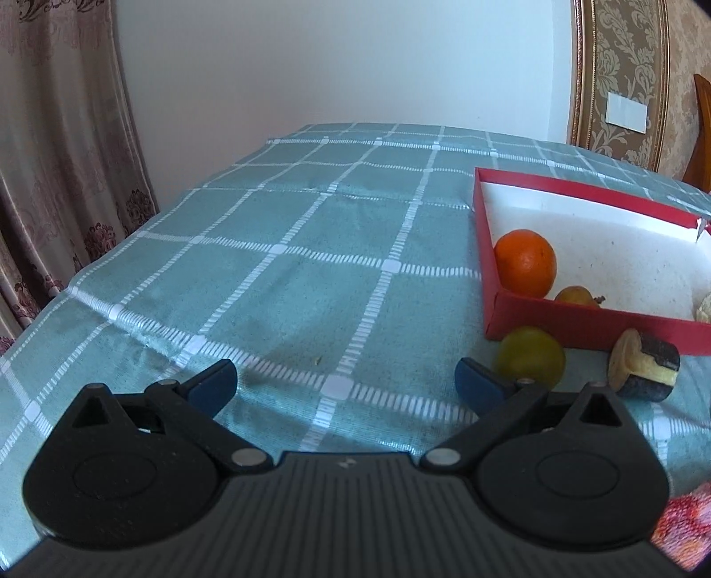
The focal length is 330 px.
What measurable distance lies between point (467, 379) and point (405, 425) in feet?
0.111

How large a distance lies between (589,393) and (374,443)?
0.087m

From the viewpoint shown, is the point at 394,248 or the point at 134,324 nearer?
the point at 134,324

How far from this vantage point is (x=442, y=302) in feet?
0.641

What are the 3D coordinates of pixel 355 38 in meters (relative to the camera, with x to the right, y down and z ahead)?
(0.020, -0.581, 0.640)

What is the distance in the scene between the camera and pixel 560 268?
8.13 inches

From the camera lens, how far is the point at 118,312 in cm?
20.2

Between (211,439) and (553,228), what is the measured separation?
295mm

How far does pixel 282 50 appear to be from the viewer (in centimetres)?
66.1

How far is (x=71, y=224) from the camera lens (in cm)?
63.3

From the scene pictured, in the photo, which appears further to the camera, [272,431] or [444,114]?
[444,114]

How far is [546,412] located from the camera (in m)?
0.083

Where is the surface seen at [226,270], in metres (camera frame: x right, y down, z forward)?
(-0.089, -0.008, 0.235)

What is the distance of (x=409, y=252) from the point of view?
239mm

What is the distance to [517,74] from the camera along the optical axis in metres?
0.646

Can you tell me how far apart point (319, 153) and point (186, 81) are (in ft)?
1.896

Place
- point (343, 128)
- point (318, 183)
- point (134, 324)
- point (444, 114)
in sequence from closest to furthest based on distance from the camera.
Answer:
point (134, 324)
point (318, 183)
point (343, 128)
point (444, 114)

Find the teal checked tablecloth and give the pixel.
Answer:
(289, 267)

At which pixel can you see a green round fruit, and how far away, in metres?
(531,363), 0.122 metres
